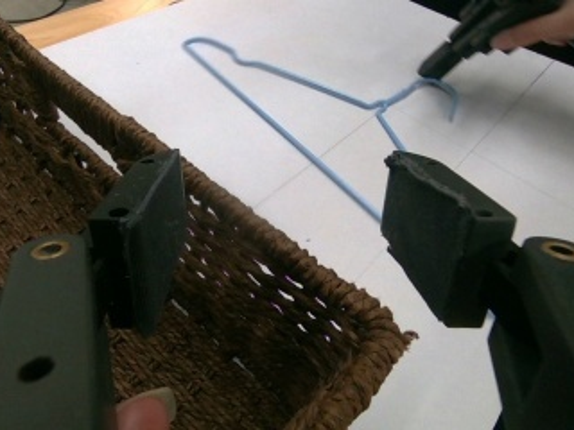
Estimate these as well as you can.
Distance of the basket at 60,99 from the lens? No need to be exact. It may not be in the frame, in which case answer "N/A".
approx. 20 cm
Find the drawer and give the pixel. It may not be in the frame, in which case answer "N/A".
N/A
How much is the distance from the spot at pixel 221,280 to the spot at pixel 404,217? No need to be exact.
approx. 10 cm
